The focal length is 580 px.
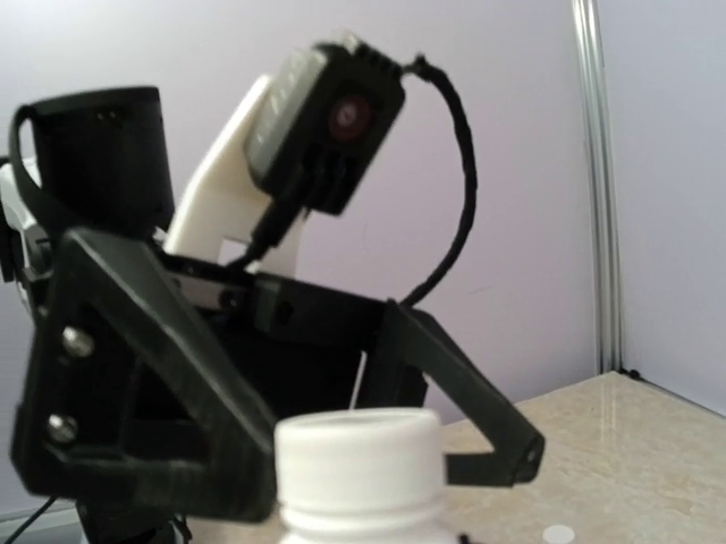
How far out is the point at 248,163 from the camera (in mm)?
176

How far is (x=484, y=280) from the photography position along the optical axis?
0.876m

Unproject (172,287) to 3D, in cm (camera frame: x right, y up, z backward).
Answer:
(-4.1, -0.3, -12.6)

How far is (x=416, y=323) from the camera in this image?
7.82 inches

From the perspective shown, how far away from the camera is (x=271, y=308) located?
0.589ft

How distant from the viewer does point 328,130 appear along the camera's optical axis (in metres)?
0.170

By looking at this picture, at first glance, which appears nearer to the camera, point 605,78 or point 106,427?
point 106,427

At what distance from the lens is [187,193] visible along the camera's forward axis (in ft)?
0.603

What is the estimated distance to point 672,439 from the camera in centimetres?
68.7

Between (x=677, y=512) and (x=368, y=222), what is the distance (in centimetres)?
52.7

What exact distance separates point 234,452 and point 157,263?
0.187 ft

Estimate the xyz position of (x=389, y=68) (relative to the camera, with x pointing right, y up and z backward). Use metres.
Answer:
(0.010, 0.063, -0.172)

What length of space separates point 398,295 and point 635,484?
0.405 meters

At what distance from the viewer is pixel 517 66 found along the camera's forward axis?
0.835 metres

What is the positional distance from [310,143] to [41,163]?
0.123 meters

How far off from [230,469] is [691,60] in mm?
828

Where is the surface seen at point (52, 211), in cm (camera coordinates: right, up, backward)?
(-12.0, 2.4, -21.2)

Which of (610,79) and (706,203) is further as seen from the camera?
(610,79)

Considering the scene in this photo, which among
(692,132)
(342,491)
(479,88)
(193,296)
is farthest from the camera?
(479,88)

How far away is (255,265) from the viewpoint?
196mm

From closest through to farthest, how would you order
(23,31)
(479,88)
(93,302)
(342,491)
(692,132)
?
1. (342,491)
2. (93,302)
3. (23,31)
4. (692,132)
5. (479,88)

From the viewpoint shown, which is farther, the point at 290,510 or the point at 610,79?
the point at 610,79

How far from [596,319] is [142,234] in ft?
2.921
